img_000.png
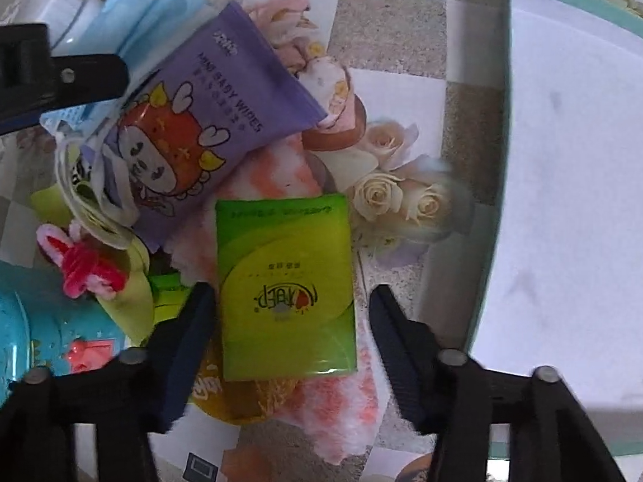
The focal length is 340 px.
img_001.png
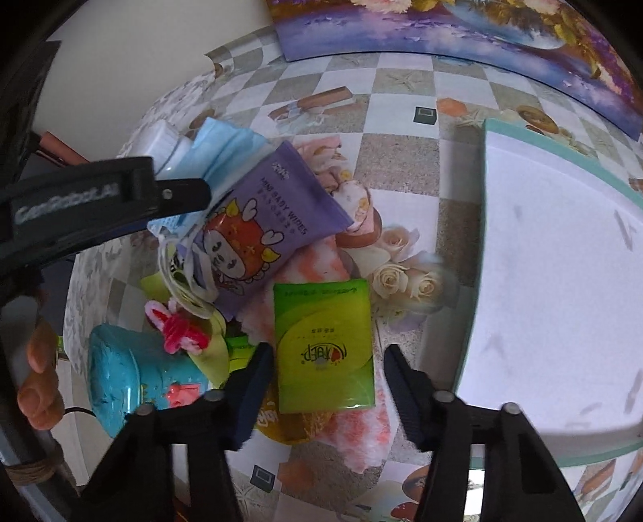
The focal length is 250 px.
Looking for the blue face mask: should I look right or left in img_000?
Left.
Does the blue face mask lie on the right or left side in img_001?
Left.
